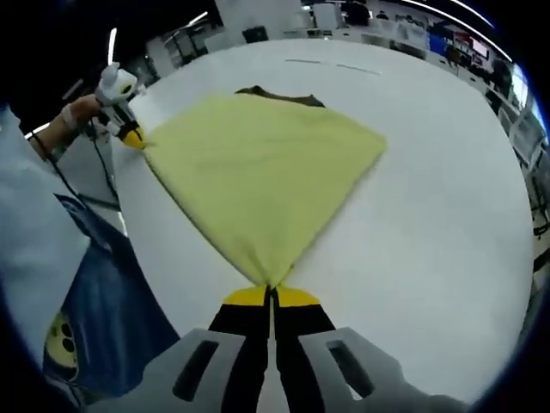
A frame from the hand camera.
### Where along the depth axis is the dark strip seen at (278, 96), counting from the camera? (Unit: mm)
Its depth is about 274 mm.

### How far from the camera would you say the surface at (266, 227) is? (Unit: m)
It's 0.149 m away.

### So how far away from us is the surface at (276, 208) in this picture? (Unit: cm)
Looks like 15.6 cm.

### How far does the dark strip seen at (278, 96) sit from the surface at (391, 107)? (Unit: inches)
roughly 7.5 in

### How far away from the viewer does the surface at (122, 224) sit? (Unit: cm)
The camera is 20.1 cm from the surface at (122, 224).

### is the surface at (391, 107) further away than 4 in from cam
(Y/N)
Y

